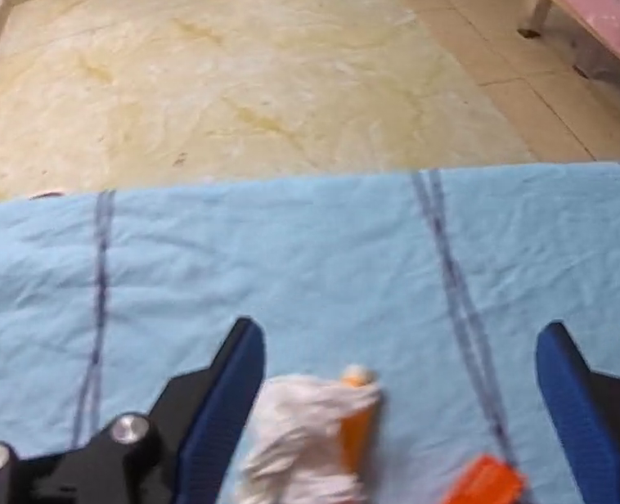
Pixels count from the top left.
What is the true 3D distance from the crumpled white tissue at pixel column 298, row 460 to the blue tablecloth at pixel column 360, row 267?
12 centimetres

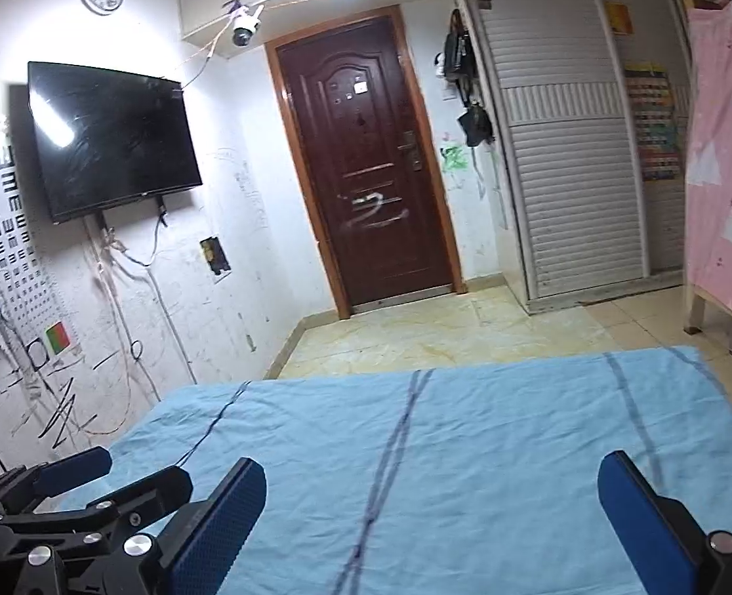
What is the true 3D distance from pixel column 378, row 201 to the wall TV at pixel column 112, row 138?
178 centimetres

